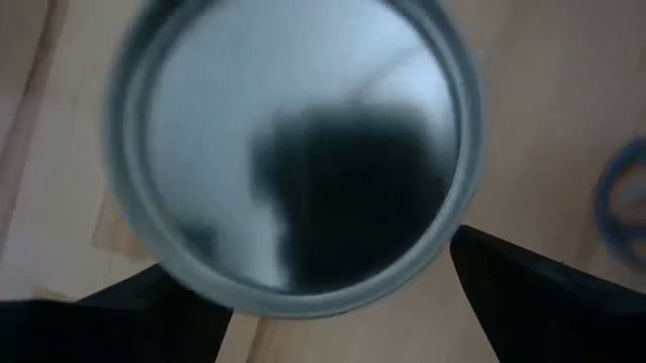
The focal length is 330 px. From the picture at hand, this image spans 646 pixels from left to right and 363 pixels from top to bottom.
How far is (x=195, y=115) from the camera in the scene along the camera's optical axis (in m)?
0.070

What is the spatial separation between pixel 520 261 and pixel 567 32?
138 millimetres

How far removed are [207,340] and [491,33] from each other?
172mm

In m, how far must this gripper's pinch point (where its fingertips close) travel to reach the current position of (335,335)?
0.076

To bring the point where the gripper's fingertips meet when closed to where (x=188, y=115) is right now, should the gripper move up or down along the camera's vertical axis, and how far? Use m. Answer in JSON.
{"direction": "up", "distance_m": 0.034}

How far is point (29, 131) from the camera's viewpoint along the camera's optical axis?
16.1 cm

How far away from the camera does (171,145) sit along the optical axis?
7.0 cm

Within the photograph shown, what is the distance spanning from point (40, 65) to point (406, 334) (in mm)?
224

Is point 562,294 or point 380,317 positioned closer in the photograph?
point 562,294

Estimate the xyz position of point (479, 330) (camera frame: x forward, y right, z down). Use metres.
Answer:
(0.161, 0.077, 0.072)

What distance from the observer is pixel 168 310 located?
0.202 feet

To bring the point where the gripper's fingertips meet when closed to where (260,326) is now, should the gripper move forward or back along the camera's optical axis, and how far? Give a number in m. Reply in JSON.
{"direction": "forward", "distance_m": 0.053}

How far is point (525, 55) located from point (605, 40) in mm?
38

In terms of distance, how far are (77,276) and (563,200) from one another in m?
0.244

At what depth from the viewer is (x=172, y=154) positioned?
7.0 cm

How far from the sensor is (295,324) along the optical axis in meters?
0.163

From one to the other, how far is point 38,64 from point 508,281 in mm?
219

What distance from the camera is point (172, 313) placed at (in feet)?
0.207

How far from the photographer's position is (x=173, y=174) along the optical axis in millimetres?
70

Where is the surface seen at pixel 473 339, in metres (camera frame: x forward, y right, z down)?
(0.161, 0.074, 0.077)

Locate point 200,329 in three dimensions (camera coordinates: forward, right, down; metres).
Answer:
(0.075, -0.029, 0.034)

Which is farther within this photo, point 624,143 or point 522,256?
point 624,143

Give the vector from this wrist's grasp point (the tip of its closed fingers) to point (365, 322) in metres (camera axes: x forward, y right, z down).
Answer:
(0.052, 0.010, 0.049)

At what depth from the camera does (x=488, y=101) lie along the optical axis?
15.7 centimetres

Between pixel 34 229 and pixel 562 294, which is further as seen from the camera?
pixel 34 229
